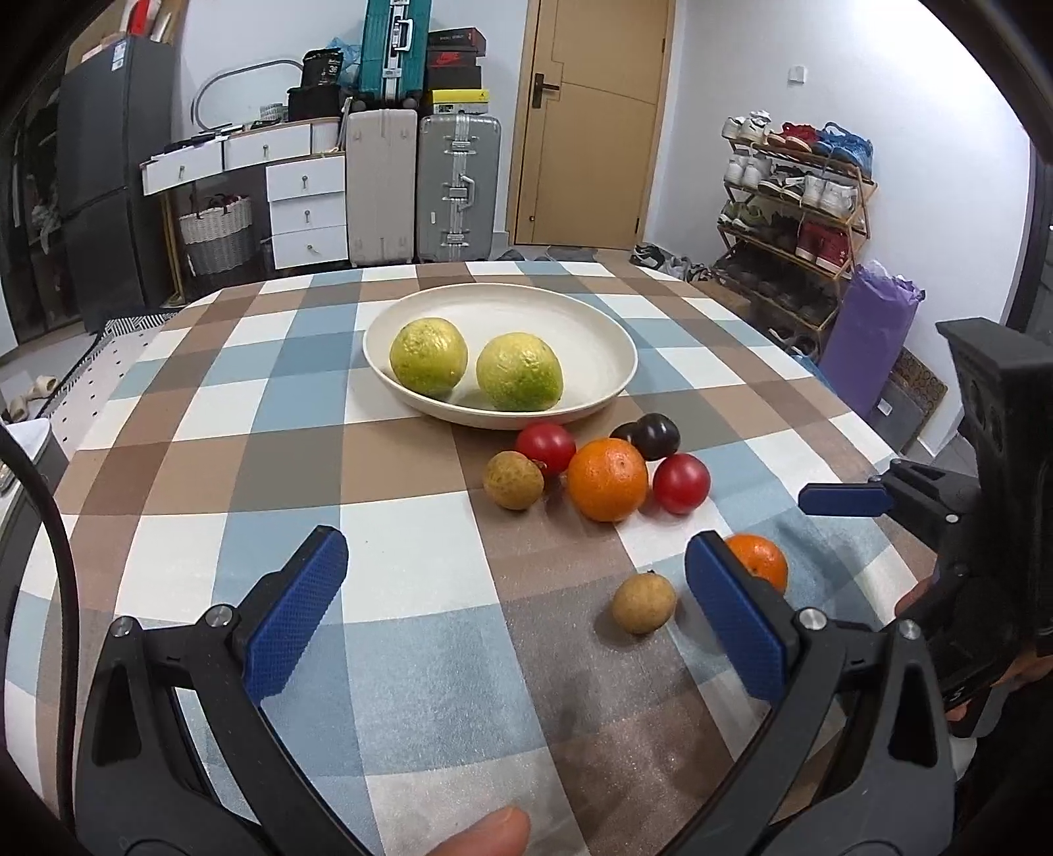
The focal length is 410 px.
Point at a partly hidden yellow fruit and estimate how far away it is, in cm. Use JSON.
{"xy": [429, 351], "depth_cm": 25.5}
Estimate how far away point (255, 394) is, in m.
0.276
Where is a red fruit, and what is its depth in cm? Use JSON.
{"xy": [682, 486], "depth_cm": 21.2}
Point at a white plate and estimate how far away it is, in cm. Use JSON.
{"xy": [590, 343], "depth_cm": 36.8}
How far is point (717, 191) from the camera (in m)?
2.091
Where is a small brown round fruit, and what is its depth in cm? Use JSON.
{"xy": [513, 479], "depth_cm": 20.3}
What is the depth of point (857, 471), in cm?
27.0
